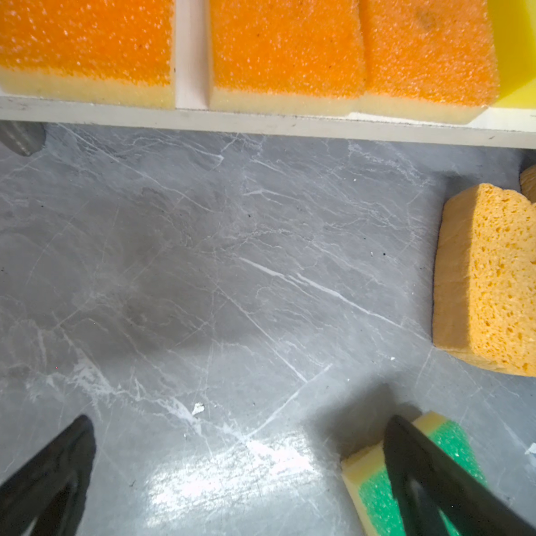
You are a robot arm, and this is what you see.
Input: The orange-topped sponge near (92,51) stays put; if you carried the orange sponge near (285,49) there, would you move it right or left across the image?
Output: left
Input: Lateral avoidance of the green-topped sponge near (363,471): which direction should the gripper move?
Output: left
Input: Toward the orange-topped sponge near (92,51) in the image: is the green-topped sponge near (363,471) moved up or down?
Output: up
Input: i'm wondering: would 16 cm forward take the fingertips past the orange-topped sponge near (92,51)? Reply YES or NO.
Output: YES
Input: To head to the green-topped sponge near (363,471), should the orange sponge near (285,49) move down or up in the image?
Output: down
